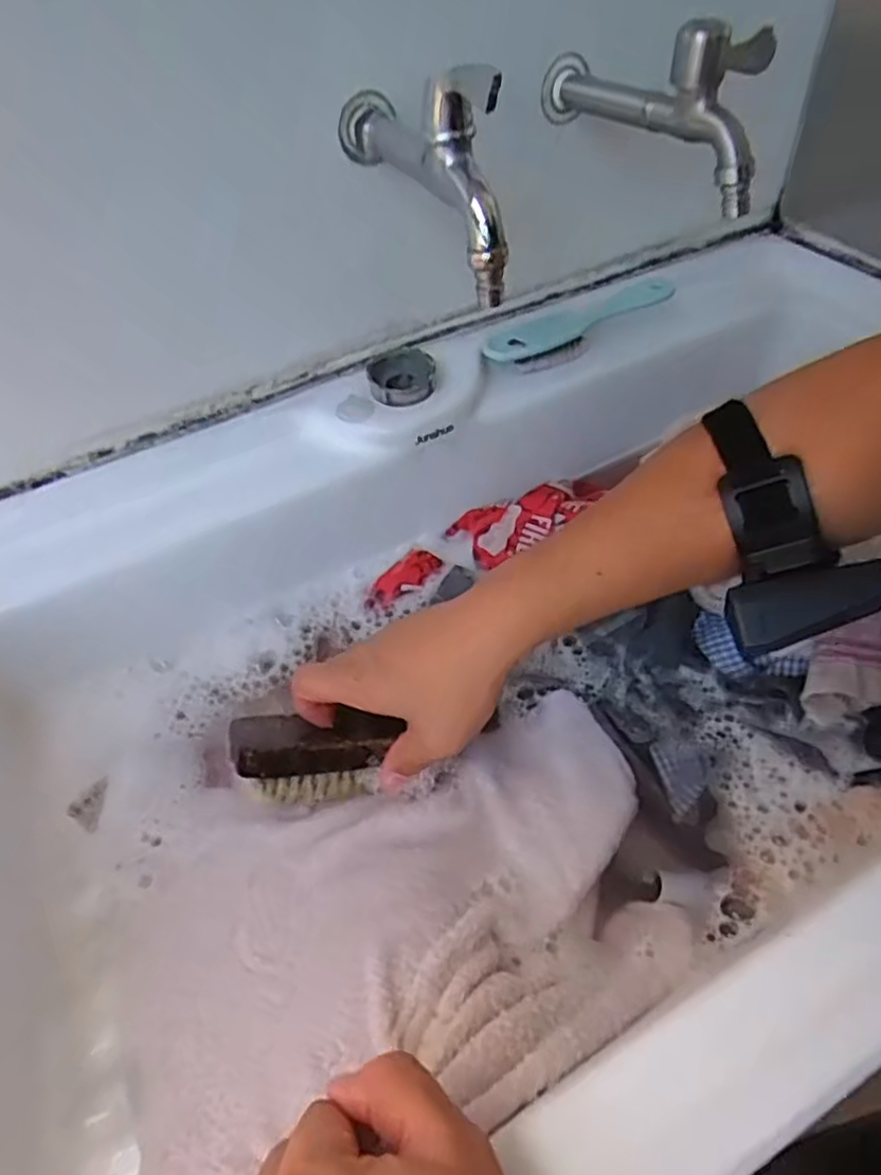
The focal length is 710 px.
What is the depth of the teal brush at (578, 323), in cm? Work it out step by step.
Opposite edges: (483, 357), (675, 291)
Actual size across the view ~ 16.5 cm
Apparent size = sqrt((675 - 483)**2 + (357 - 291)**2) = 203 px
Distance from the camera = focal length * actual size / apparent size = 710 * 16.5 / 203 = 57.7 cm
